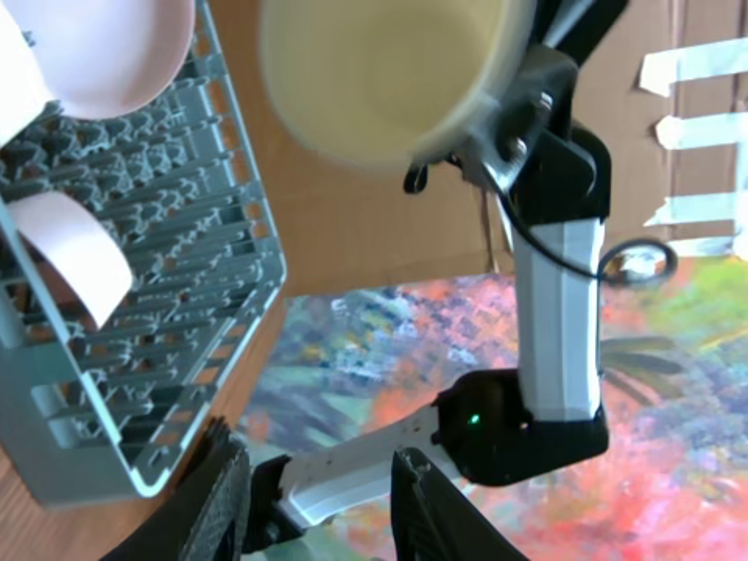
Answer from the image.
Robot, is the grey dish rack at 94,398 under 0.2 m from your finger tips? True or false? False.
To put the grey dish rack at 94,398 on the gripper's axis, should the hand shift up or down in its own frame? Down.
